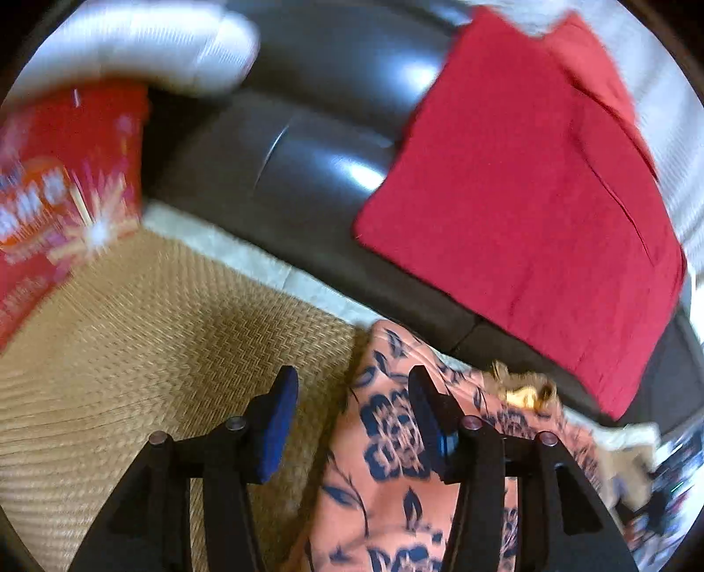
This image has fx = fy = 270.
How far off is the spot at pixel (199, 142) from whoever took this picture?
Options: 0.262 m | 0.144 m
0.262 m

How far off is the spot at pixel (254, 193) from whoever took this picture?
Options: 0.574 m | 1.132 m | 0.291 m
0.291 m

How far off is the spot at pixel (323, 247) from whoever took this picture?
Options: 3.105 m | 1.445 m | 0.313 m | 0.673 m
0.313 m

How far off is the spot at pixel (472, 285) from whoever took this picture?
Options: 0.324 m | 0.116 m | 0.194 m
0.324 m

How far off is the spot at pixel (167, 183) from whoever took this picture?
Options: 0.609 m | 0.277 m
0.277 m

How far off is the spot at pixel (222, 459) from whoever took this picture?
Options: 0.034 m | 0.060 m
0.060 m

